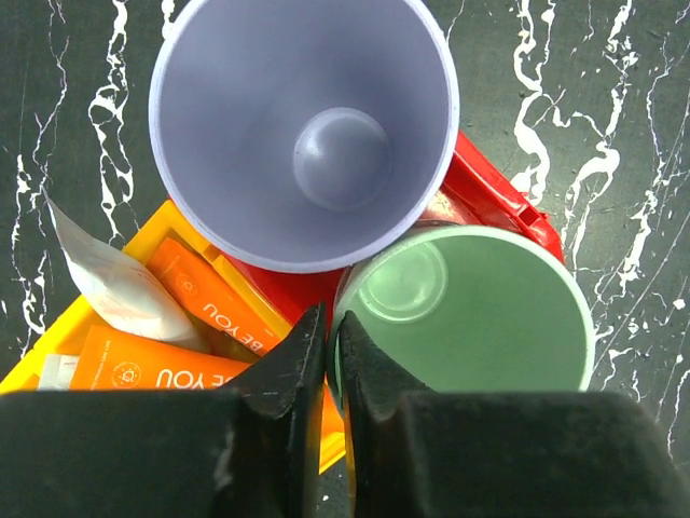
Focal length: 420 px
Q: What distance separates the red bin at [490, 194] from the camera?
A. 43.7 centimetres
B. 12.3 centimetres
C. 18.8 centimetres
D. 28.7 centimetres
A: C
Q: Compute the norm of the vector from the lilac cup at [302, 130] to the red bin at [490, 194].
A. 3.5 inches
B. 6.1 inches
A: A
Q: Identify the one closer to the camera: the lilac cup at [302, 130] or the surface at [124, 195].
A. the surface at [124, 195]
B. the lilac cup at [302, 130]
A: B
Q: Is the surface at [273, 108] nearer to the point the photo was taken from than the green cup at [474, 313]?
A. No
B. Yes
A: B
